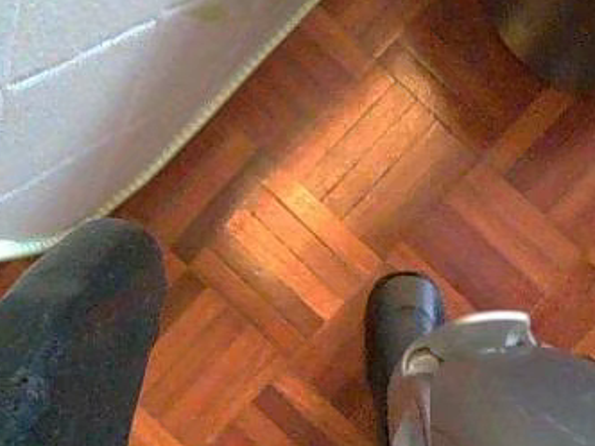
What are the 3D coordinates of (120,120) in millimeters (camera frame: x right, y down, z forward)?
(-122, -70, 508)

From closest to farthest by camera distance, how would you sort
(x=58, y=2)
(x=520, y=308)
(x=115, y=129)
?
(x=58, y=2)
(x=115, y=129)
(x=520, y=308)

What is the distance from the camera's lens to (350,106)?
62.3 cm

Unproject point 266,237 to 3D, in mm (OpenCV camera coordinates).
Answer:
(-28, 12, 627)

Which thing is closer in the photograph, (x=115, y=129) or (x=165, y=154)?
(x=115, y=129)

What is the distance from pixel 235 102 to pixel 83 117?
198 mm

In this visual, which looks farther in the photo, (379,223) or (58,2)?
(379,223)

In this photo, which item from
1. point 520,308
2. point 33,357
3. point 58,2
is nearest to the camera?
point 33,357

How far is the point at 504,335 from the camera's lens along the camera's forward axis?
336 millimetres

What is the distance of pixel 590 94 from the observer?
23.06 inches

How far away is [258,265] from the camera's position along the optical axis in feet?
2.061

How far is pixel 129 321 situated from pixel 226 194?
54.5 cm

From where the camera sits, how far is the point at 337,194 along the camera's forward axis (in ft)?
2.042

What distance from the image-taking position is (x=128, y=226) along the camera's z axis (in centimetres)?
9.8

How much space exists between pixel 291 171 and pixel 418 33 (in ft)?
0.531

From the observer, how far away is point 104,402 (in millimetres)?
79

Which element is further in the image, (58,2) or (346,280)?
(346,280)

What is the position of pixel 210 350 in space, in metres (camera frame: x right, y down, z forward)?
(-0.076, 0.111, 0.632)

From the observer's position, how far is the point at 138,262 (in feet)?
0.309

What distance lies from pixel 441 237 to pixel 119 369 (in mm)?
550

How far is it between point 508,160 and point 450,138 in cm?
5.3

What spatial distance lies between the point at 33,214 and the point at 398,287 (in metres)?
0.286

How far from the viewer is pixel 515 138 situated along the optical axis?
2.011ft
